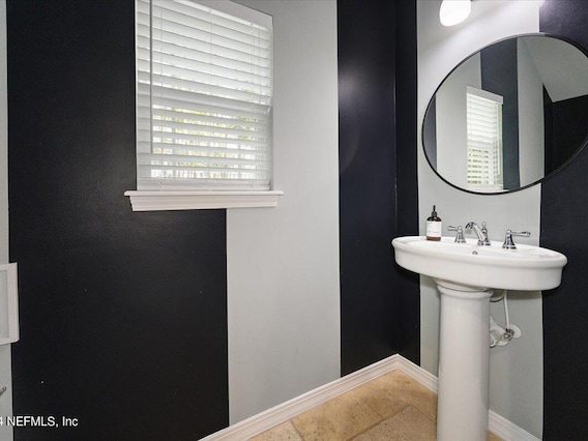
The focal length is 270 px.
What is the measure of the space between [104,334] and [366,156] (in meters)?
1.55

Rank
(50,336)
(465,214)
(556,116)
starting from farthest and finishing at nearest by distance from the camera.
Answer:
(465,214)
(556,116)
(50,336)

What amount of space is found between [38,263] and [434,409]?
1903mm

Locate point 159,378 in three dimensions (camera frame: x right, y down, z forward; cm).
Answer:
(-55, 64, 110)

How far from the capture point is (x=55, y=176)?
3.02ft

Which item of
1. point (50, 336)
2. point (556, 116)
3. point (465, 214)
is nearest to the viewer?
point (50, 336)

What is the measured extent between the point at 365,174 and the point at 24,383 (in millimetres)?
1727

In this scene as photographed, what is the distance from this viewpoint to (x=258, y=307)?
130 cm

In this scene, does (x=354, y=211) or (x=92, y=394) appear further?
(x=354, y=211)

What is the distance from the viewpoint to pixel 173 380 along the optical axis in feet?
3.69

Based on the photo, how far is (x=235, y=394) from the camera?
1.25m

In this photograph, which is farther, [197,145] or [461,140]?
[461,140]

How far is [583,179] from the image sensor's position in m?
1.02

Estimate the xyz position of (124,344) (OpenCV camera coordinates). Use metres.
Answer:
(-0.65, 0.48, 1.04)

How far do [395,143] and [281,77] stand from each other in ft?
2.88

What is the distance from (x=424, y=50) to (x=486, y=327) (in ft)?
4.97

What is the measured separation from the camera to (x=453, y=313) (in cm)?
109

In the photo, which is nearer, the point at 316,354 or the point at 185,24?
the point at 185,24

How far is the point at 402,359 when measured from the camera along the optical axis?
5.78 ft

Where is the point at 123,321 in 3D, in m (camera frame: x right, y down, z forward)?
(-0.65, 0.39, 1.04)

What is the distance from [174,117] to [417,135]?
1340 mm

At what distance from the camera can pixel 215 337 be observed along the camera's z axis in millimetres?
1206

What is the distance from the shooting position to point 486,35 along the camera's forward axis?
4.28 ft
